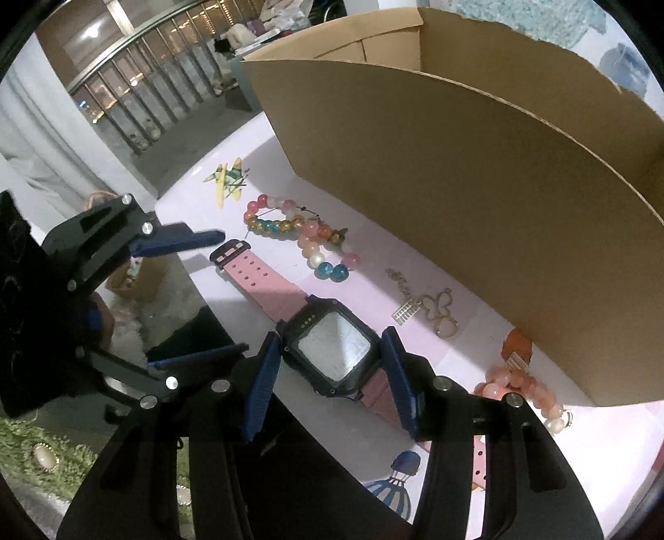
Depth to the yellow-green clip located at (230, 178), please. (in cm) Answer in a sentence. The yellow-green clip located at (230, 178) is at a depth of 23.4cm.
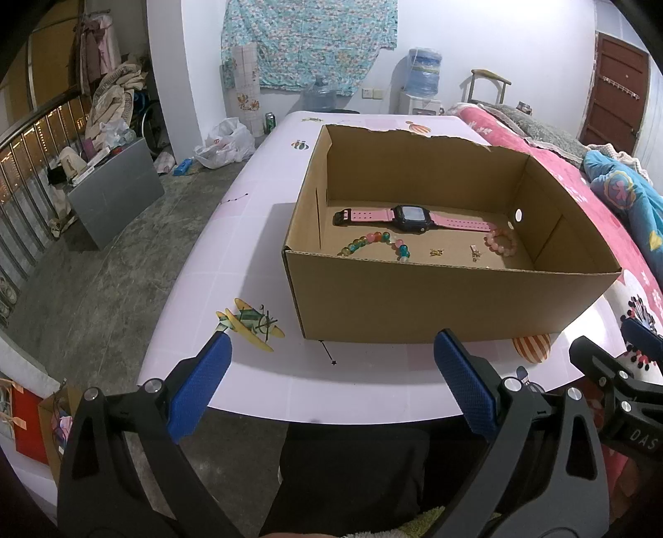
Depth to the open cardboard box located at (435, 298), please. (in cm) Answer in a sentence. The open cardboard box located at (435, 298) is at a depth of 15.6cm.
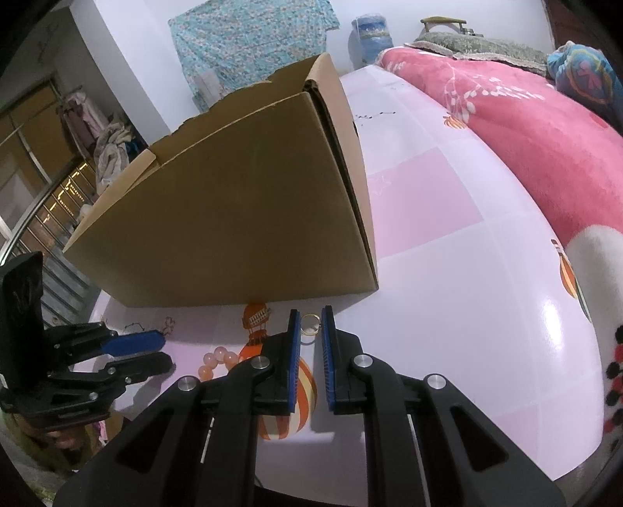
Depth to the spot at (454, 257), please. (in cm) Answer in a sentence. The spot at (454, 257) is at a depth of 12.0cm.
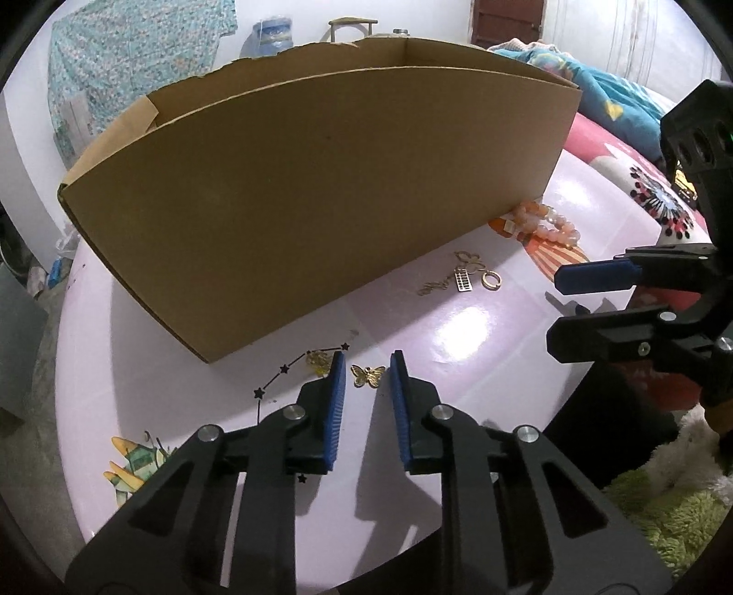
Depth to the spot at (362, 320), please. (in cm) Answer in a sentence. The spot at (362, 320) is at a depth of 14.6cm.
